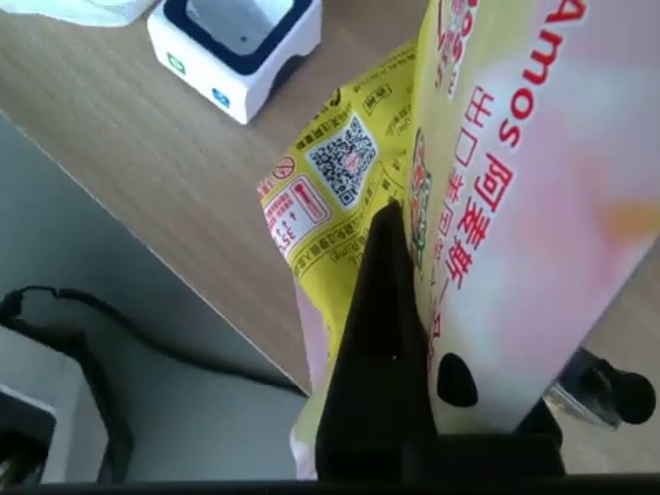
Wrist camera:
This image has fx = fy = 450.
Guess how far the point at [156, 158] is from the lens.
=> 384 millimetres
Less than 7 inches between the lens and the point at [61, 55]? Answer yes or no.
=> No
